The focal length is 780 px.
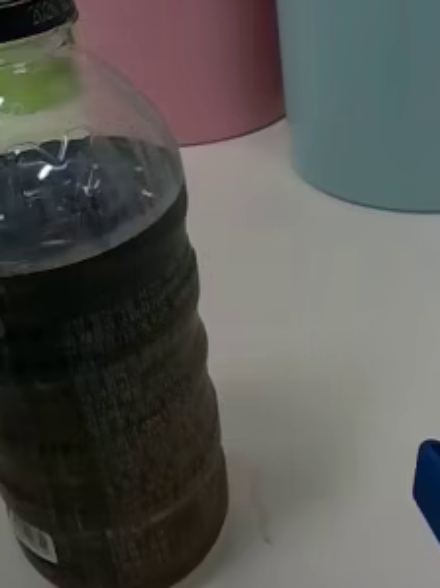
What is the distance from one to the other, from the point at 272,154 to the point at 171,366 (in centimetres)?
29.2

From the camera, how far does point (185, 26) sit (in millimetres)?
442

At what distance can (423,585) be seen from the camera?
0.228 m

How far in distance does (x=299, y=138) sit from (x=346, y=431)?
0.194 metres

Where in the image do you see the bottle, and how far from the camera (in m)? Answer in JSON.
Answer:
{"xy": [67, 266], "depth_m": 0.163}

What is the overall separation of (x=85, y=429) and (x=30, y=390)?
0.018 metres

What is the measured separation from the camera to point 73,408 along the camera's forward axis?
0.602ft

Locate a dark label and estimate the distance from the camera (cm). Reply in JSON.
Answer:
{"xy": [83, 445], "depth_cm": 19.1}

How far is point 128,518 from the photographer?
0.209 m

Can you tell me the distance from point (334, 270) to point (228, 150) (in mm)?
146

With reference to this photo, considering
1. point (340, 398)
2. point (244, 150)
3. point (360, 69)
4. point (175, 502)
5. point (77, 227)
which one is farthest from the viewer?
point (244, 150)

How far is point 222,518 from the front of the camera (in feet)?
0.801

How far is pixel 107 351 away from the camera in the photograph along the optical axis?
0.178 metres

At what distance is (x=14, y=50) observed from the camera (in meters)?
0.156

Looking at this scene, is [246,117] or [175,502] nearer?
[175,502]

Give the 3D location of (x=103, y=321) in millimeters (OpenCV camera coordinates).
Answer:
(-27, 6, 174)

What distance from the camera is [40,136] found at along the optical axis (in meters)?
0.161

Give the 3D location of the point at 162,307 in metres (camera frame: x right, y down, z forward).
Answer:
(-0.014, 0.003, 0.184)

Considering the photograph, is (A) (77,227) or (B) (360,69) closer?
(A) (77,227)
